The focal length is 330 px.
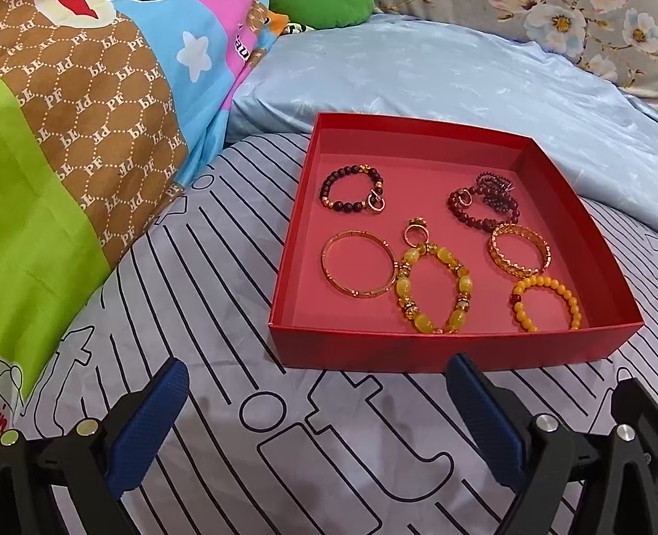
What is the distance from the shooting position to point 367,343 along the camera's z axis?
0.495 ft

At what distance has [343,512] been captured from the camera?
0.13 meters

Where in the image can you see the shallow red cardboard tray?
[446,351]

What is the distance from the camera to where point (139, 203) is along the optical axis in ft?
0.84

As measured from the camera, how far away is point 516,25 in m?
0.69

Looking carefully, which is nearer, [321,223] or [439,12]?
[321,223]

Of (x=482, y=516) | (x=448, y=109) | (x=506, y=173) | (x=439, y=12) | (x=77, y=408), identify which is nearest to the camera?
(x=482, y=516)

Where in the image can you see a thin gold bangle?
(359,264)

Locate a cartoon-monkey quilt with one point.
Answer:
(25, 105)

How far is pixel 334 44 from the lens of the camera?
1.816 feet

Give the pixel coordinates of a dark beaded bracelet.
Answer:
[352,192]

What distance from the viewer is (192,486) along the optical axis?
135 mm

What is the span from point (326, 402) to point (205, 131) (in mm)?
343

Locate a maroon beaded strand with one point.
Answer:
[486, 203]

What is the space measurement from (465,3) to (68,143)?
1096 millimetres

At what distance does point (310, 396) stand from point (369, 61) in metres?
0.52

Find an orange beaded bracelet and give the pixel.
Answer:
[547, 303]

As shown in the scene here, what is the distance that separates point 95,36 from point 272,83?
25.3 cm

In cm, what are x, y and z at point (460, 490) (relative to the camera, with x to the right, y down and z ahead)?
(7.2, 12.0, 13.4)

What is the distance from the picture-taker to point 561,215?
0.798 feet

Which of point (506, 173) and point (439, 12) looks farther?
point (439, 12)

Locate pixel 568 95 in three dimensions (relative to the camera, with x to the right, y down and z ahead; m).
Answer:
(0.531, -0.370, 0.490)

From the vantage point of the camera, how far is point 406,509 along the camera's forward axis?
13.0 centimetres
